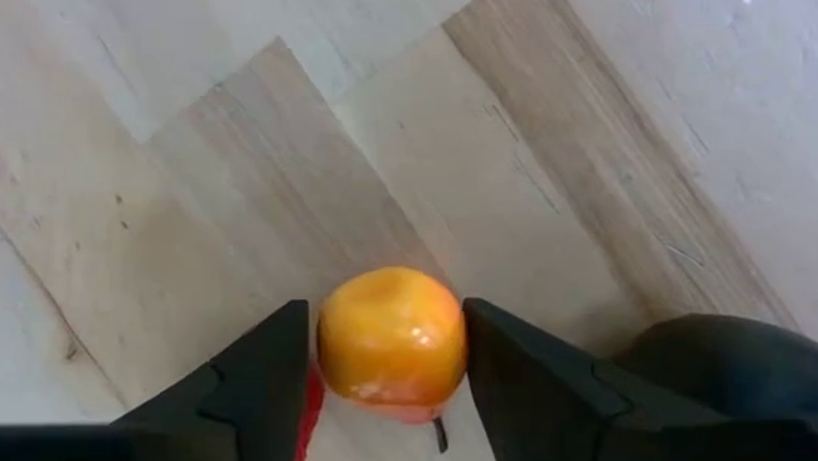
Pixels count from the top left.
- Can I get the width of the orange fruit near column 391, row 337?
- 30 millimeters
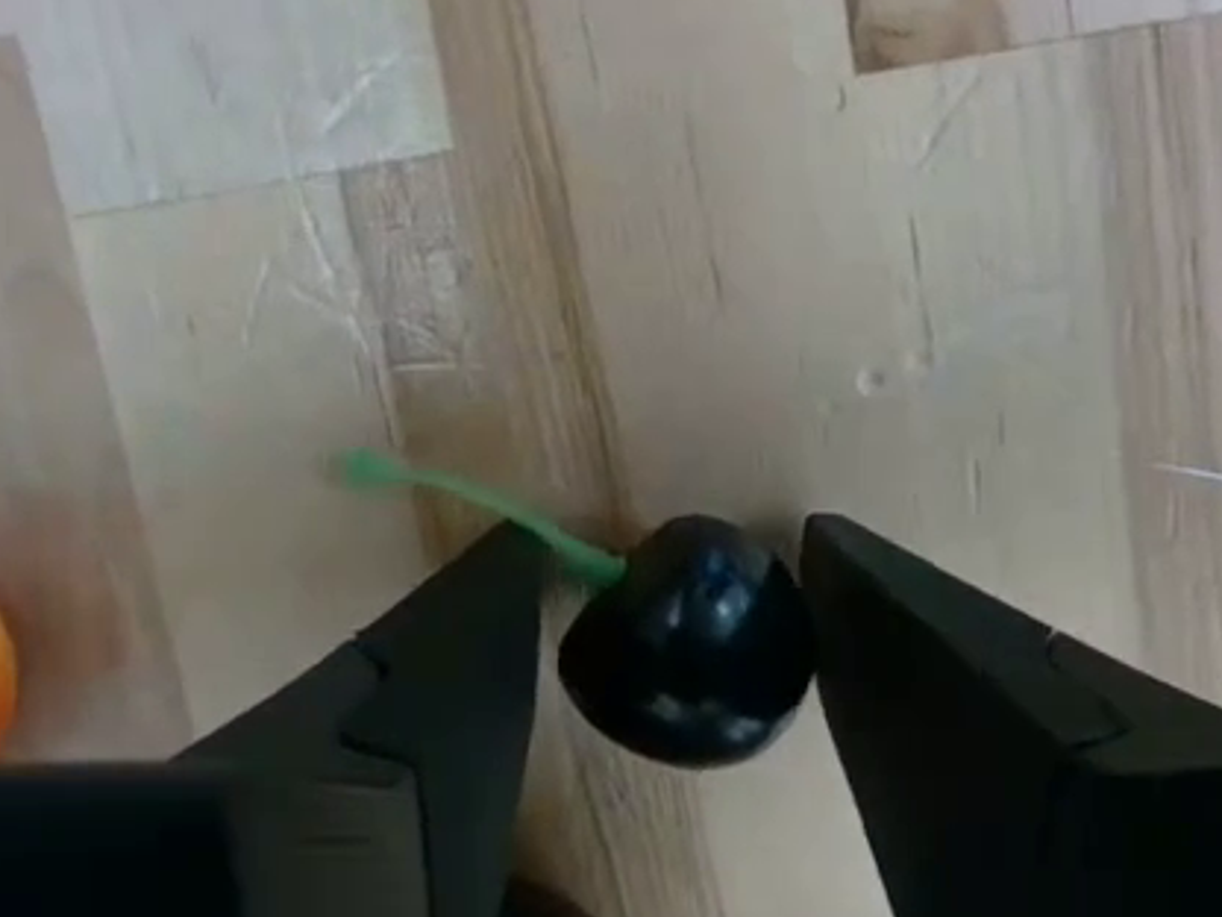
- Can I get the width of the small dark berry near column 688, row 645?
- 22 millimeters
